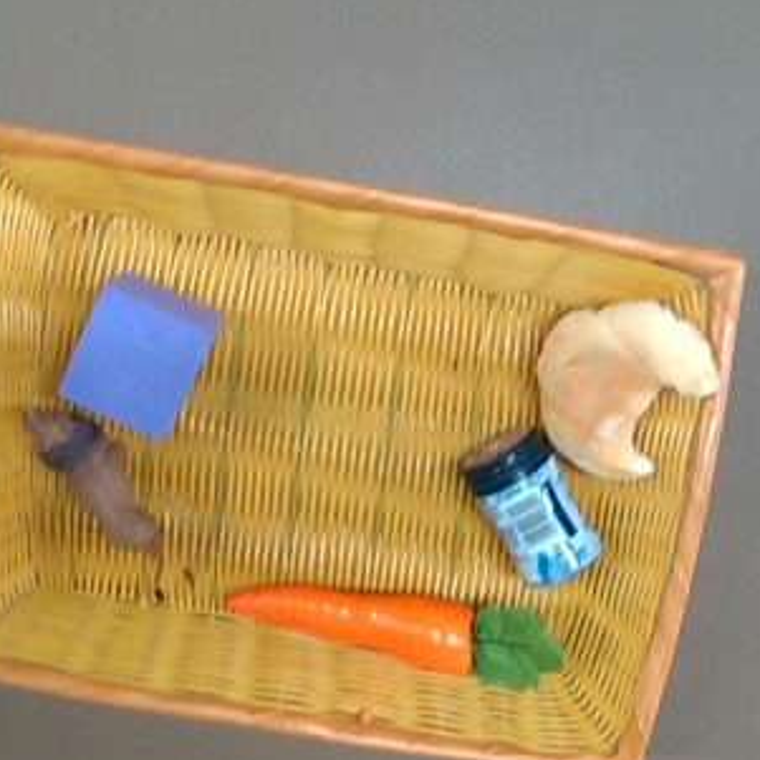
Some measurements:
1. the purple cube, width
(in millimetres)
58 mm
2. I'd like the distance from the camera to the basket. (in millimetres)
540 mm
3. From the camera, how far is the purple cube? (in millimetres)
480 mm
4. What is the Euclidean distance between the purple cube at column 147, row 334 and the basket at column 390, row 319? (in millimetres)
137 mm
